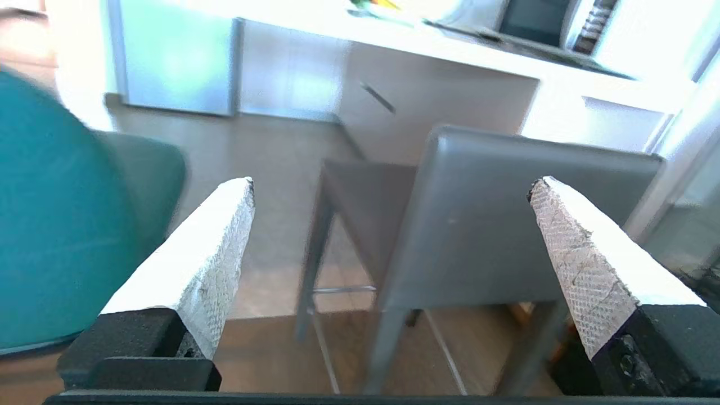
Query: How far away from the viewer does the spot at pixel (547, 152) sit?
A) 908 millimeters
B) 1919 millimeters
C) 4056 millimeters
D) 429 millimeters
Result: D
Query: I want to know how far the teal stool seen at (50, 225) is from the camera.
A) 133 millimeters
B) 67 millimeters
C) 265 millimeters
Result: C
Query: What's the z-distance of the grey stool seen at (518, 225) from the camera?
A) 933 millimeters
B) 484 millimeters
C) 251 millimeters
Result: B
